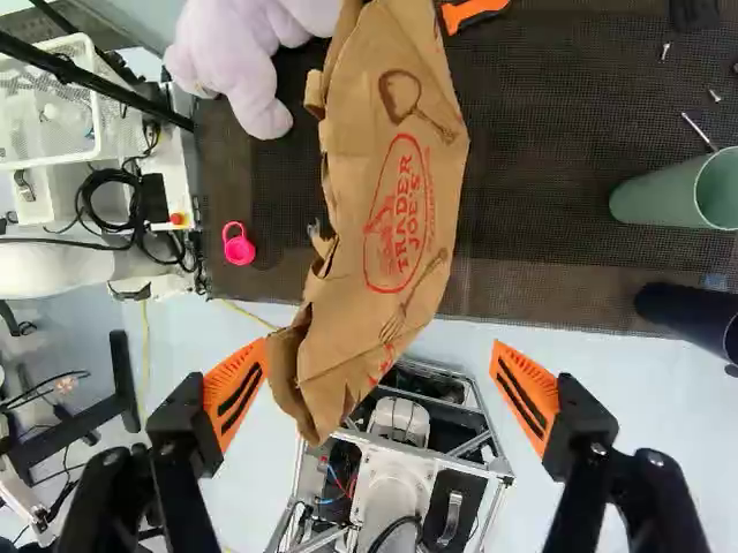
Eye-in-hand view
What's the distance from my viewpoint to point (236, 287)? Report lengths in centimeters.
57.3 cm
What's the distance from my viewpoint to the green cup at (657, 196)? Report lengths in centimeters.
34.3 cm
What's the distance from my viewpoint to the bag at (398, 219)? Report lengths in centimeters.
34.3 cm
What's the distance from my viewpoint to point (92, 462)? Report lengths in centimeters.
9.6 cm
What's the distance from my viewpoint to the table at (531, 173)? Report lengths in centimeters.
45.9 cm
